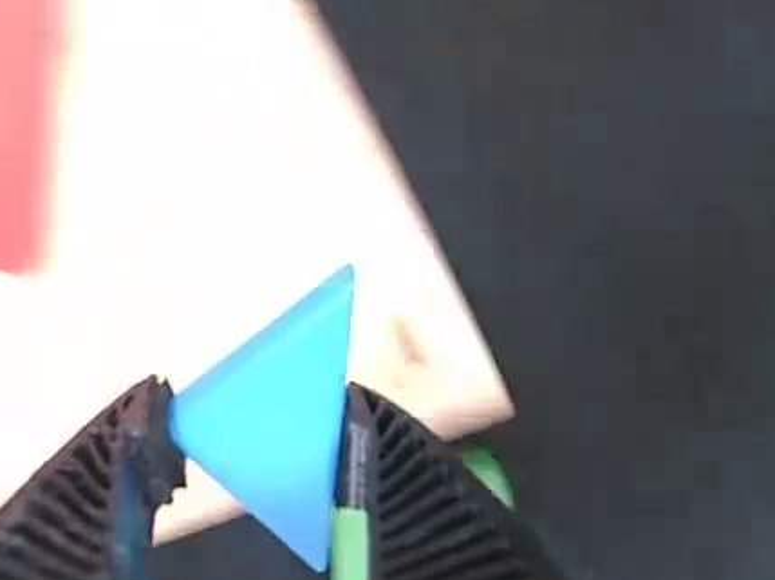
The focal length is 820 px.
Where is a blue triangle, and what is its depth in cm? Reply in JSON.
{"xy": [259, 420], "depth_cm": 12.0}
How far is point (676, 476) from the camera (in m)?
0.18
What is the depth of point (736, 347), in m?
0.17
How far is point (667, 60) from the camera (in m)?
0.14
